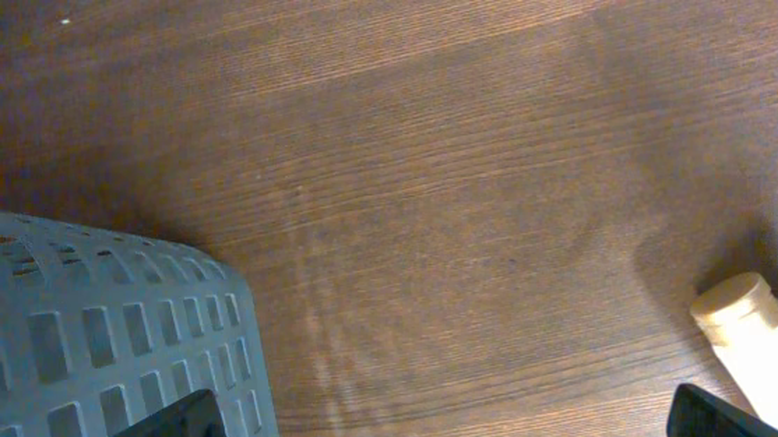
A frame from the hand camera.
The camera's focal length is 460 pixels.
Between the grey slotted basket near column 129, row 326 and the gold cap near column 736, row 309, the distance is 0.34 m.
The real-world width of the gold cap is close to 0.05 m.
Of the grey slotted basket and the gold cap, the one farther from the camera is the gold cap.
